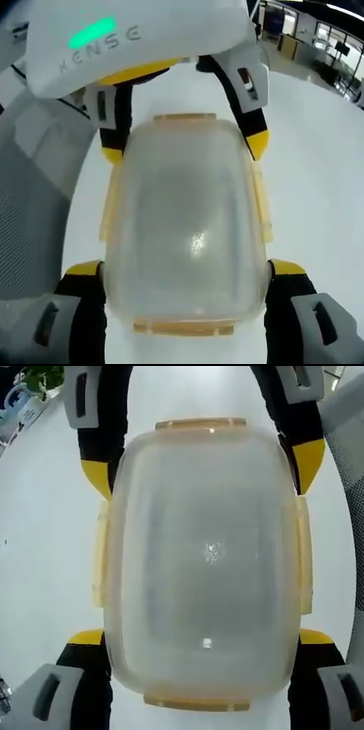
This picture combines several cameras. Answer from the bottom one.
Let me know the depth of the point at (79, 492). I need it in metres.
It's about 0.211 m away.
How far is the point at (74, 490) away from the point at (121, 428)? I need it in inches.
I get 7.0 in.
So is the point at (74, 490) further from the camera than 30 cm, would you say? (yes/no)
no
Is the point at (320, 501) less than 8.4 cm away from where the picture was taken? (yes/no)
no
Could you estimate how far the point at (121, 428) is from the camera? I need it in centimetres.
Around 8.6 cm.
